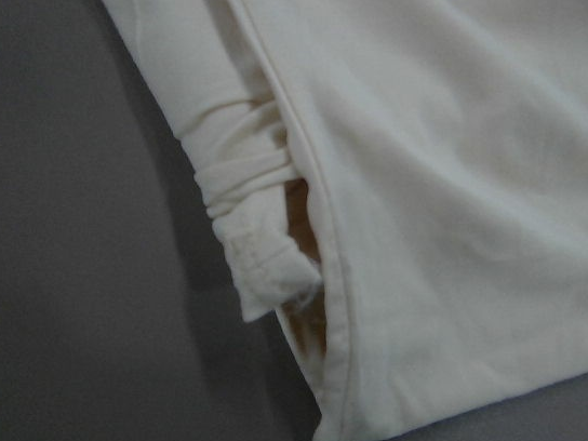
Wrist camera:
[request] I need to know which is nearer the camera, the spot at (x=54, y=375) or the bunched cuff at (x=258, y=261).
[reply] bunched cuff at (x=258, y=261)
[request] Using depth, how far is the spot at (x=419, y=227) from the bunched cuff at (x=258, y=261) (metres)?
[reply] 0.051
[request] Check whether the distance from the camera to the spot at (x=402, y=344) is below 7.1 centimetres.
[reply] No
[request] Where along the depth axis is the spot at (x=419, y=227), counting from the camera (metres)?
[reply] 0.149
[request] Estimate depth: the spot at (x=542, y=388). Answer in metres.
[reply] 0.178
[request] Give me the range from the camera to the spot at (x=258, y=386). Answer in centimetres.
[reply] 16.4
